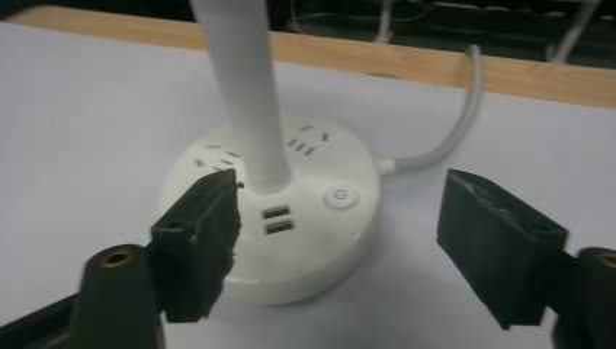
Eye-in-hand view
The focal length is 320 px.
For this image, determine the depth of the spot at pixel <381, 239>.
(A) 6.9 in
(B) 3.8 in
(A)
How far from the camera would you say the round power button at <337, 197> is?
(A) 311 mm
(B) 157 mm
(B)
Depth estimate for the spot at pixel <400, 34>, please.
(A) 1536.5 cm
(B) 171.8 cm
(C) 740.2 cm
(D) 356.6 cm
(B)
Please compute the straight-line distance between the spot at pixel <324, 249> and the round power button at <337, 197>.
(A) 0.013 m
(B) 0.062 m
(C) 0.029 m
(C)
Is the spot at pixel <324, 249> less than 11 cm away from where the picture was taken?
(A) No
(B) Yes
(A)
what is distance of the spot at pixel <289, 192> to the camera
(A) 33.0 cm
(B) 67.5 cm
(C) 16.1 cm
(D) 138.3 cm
(C)
